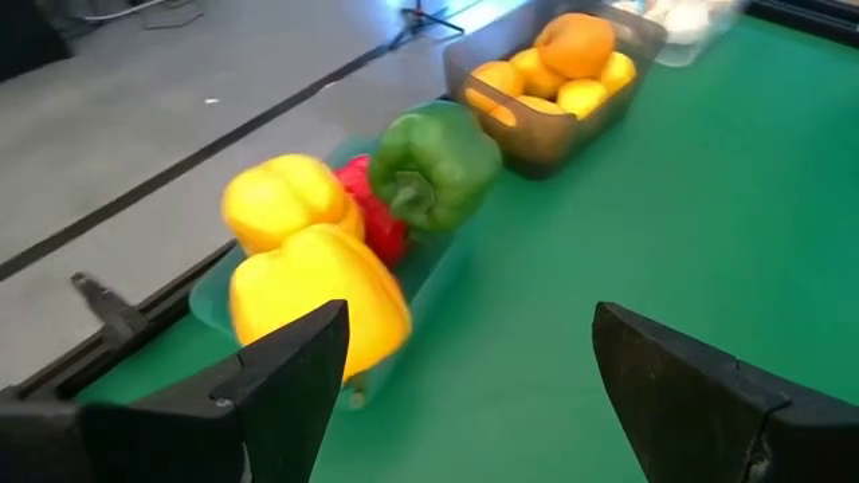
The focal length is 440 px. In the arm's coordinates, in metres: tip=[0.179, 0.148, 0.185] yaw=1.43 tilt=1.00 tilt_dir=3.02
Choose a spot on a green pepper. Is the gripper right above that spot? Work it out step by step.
Green pepper: pixel (436, 160)
Going straight down, the gripper lands at: (458, 471)
Offset right in the picture: about -0.011 m
Offset up in the picture: about 0.136 m
Picture right, in the arm's axes = (cos(yaw), sin(yaw)) = (cos(1.43), sin(1.43)) = (0.140, 0.990)
Picture up, in the arm's axes = (-sin(yaw), cos(yaw)) = (-0.990, 0.140)
Move = offset right * picture right + offset up * picture up = -0.011 * (0.140, 0.990) + 0.136 * (-0.990, 0.140) = (-0.136, 0.008) m
Goal = tip + move = (0.179, 0.148) + (-0.136, 0.008) = (0.043, 0.156) m
Distance to move = sqrt((-0.136)^2 + 0.008^2) = 0.136 m
Lined up (within 0.02 m)? 0.136 >= 0.02, so no
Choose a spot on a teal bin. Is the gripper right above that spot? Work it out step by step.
Teal bin: pixel (424, 259)
Going straight down, the gripper lands at: (458, 471)
Offset right in the picture: about -0.022 m
Offset up in the picture: about 0.150 m
Picture right, in the arm's axes = (cos(yaw), sin(yaw)) = (cos(1.43), sin(1.43)) = (0.140, 0.990)
Picture up, in the arm's axes = (-sin(yaw), cos(yaw)) = (-0.990, 0.140)
Move = offset right * picture right + offset up * picture up = -0.022 * (0.140, 0.990) + 0.150 * (-0.990, 0.140) = (-0.152, -0.001) m
Goal = tip + move = (0.179, 0.148) + (-0.152, -0.001) = (0.027, 0.147) m
Distance to move = sqrt((-0.152)^2 + (-0.001)^2) = 0.152 m
Lined up (within 0.02 m)? 0.152 >= 0.02, so no
